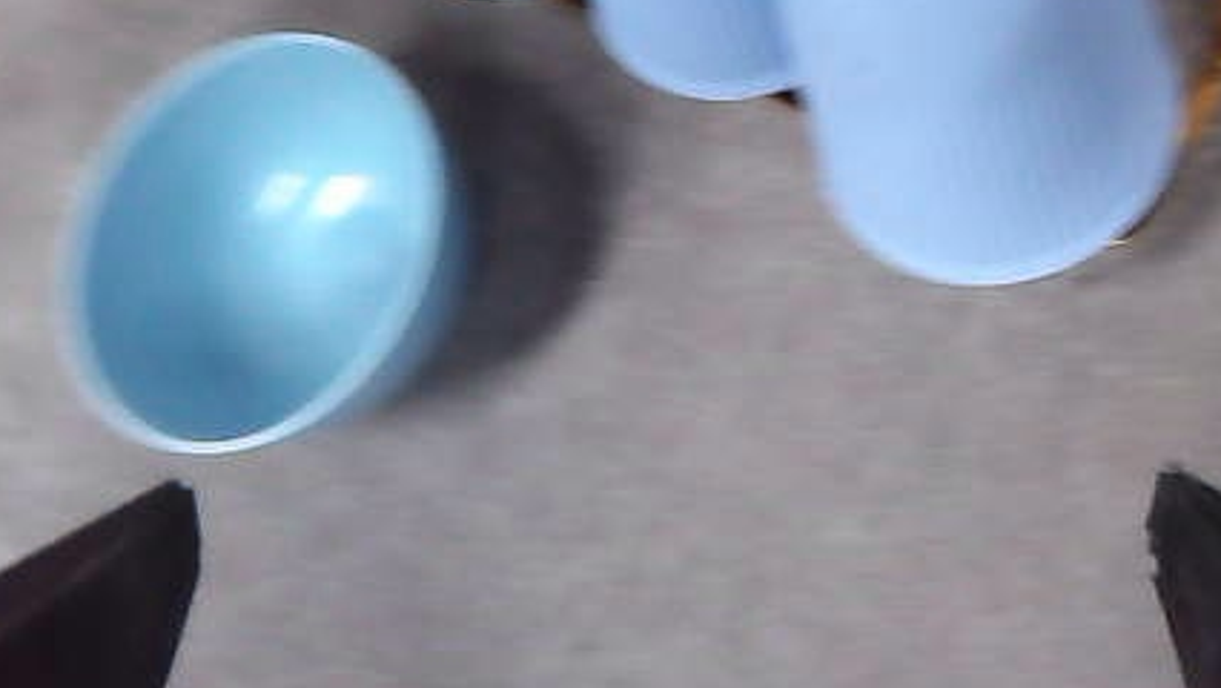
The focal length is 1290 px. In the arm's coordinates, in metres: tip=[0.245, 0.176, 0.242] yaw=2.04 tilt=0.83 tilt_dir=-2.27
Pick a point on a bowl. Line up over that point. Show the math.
Bowl: pixel (256, 242)
Where the gripper would land: (1023, 651)
Gap right in the image ≈ -0.222 m
Gap up in the image ≈ 0.122 m
Image right, in the arm's axes = (cos(yaw), sin(yaw)) = (cos(2.04), sin(2.04)) = (-0.452, 0.892)
Image up, in the arm's axes = (-sin(yaw), cos(yaw)) = (-0.892, -0.452)
Move = gap right * image right + gap up * image up = -0.222 * (-0.452, 0.892) + 0.122 * (-0.892, -0.452) = (-0.008, -0.253) m
New position = tip + move = (0.245, 0.176) + (-0.008, -0.253) = (0.237, -0.077) m
Distance to move = sqrt((-0.008)^2 + (-0.253)^2) = 0.253 m
Lined up already (within 0.02 m)? 0.253 >= 0.02, so no
